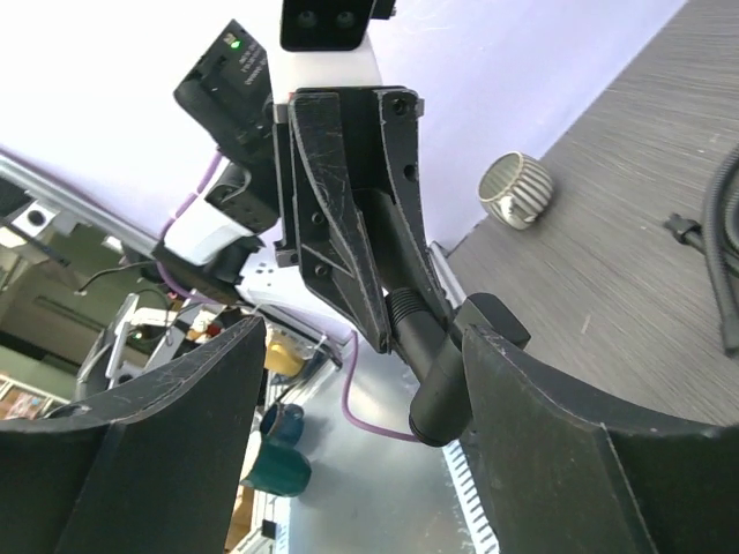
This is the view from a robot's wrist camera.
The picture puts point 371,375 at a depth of 78.4 cm.
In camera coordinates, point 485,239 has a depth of 72.4 cm.
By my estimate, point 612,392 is 42.2 cm from the camera.
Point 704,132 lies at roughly 49.2 cm from the camera.
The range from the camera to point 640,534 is 5.6 cm.
